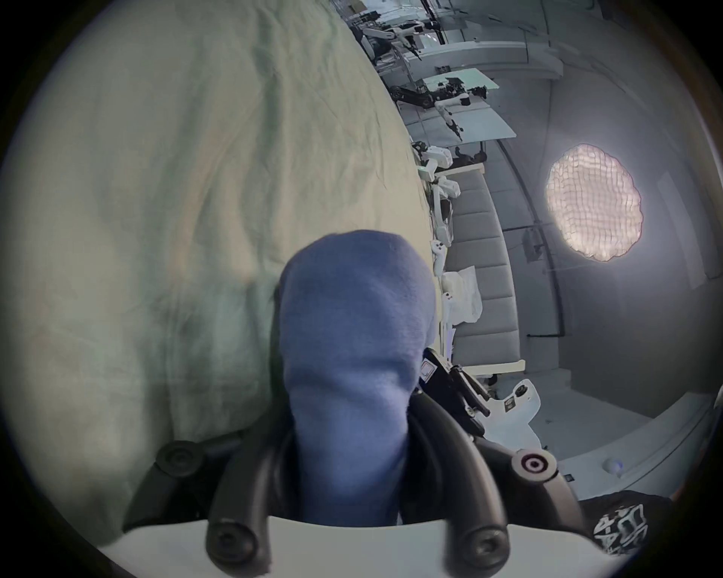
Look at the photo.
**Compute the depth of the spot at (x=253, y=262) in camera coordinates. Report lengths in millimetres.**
79 millimetres, roughly.

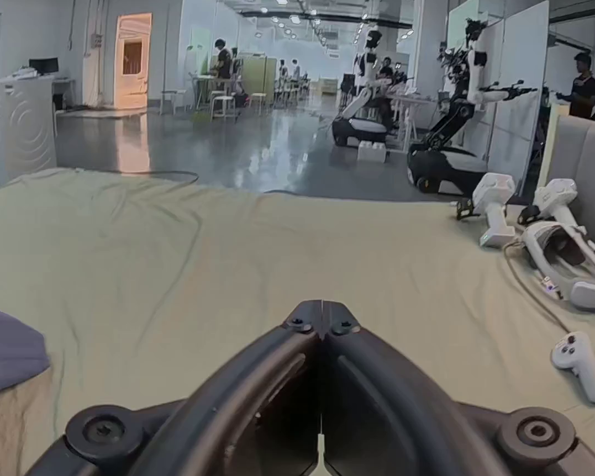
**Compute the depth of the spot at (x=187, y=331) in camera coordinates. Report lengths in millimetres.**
454 millimetres, roughly.

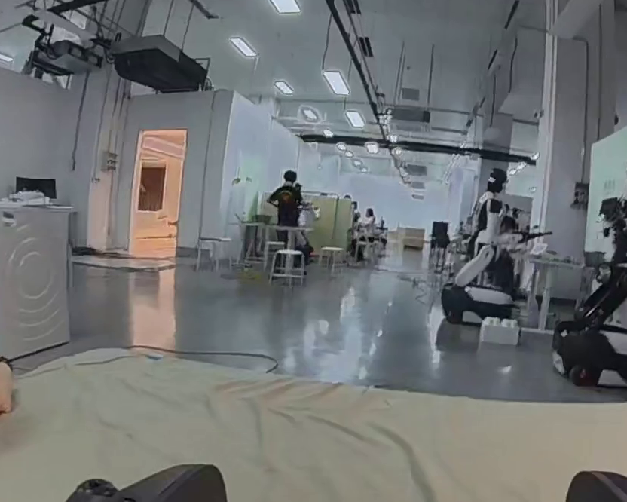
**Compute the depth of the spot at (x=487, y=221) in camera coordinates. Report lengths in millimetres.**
3797 millimetres, roughly.

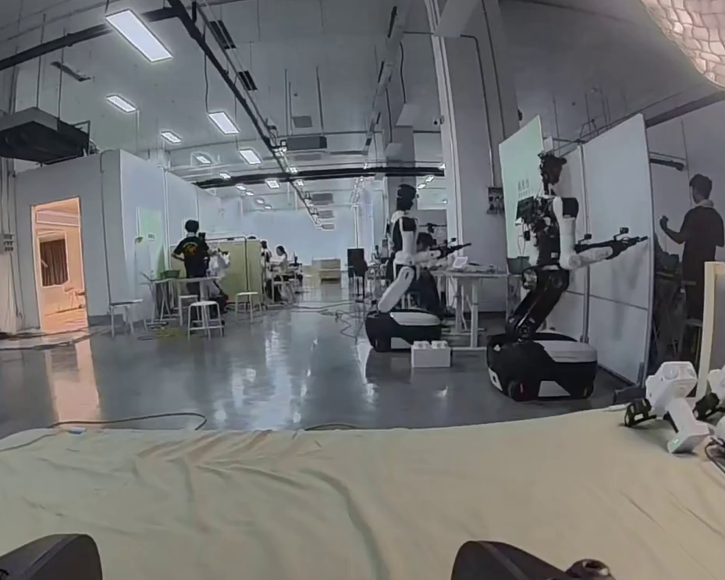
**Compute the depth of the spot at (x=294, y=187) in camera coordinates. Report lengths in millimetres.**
7074 millimetres, roughly.

